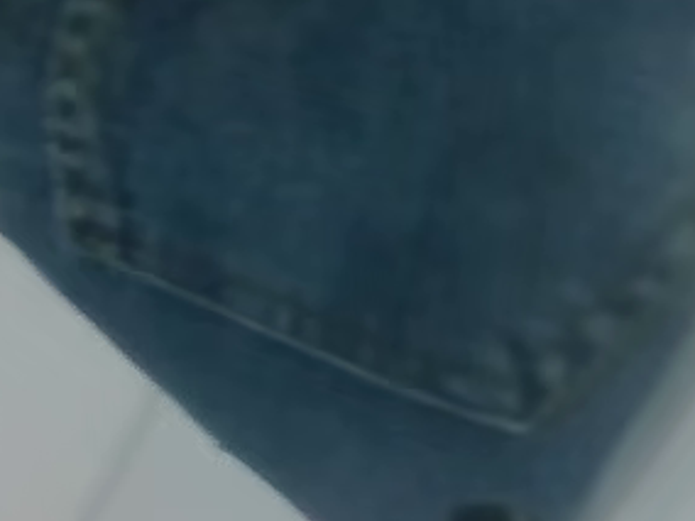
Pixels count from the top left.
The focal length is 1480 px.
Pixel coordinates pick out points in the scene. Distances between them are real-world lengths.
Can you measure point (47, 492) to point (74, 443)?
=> approximately 1.9 cm
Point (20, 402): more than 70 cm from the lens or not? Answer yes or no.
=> no
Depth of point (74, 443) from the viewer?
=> approximately 40.8 cm
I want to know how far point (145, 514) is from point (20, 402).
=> approximately 5.4 cm
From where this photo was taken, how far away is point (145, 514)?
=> approximately 39.2 cm
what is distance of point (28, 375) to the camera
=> approximately 41.6 cm
